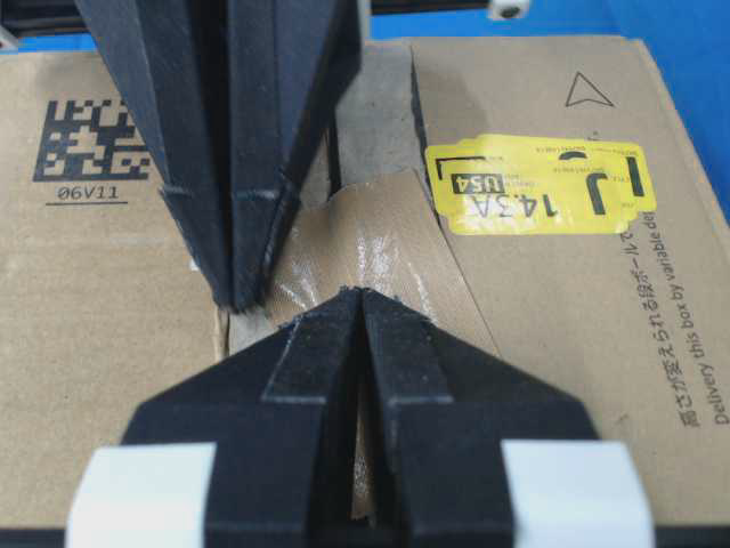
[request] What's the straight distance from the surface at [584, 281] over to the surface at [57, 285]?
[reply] 0.130 meters
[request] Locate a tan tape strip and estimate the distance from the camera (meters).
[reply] [376, 246], 0.180 meters
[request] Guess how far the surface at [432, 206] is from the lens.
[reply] 0.188 meters
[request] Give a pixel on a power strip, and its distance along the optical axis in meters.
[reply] not visible
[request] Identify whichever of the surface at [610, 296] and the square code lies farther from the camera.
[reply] the square code
